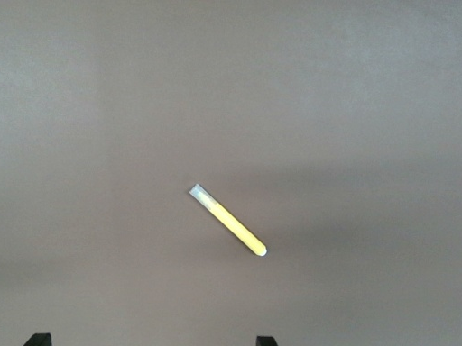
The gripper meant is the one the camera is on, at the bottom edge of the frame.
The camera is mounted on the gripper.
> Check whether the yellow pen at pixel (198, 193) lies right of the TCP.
Yes
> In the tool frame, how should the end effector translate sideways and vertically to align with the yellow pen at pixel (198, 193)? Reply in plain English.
Move the gripper 3.8 centimetres to the right and 5.8 centimetres up.
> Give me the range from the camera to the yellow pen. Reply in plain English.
Its depth is about 44.3 centimetres.
